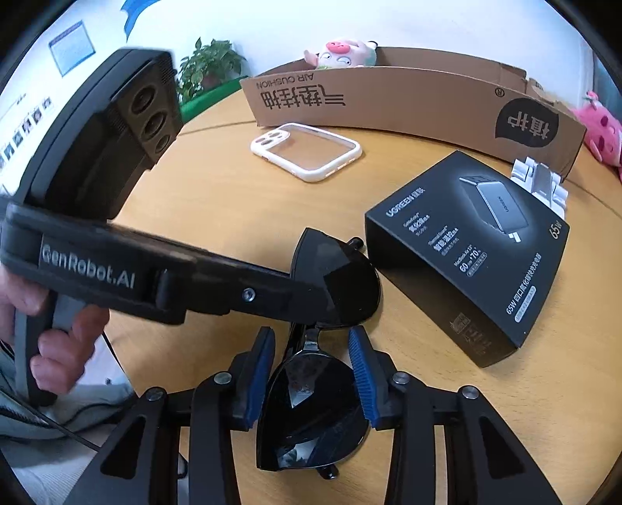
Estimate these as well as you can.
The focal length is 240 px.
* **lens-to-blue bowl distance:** blue bowl not visible
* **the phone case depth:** 25.6cm
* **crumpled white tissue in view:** N
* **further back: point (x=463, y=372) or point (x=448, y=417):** point (x=463, y=372)
